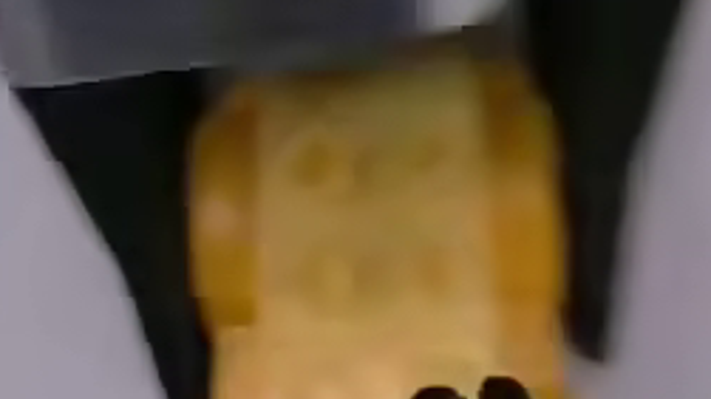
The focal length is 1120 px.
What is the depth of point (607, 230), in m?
0.171
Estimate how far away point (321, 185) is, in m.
0.158
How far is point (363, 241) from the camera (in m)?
0.156
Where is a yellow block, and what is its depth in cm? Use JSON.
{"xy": [378, 222], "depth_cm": 15.7}
